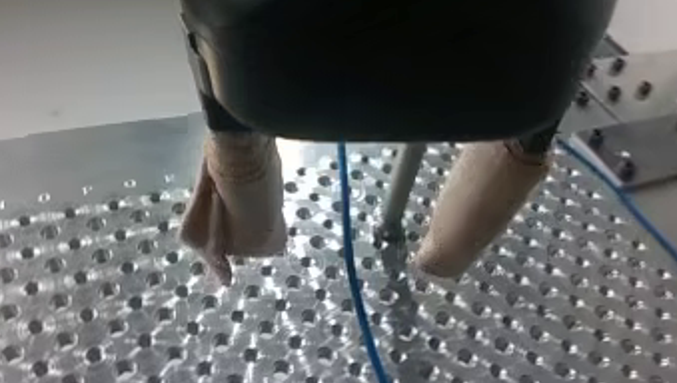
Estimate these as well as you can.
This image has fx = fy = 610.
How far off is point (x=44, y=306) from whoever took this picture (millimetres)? 258mm.
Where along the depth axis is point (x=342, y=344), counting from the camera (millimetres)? 267mm.
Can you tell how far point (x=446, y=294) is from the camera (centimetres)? 29.5cm.
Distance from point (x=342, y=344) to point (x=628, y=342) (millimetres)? 139mm.
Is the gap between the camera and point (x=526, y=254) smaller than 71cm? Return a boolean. True
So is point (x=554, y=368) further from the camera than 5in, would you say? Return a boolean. True
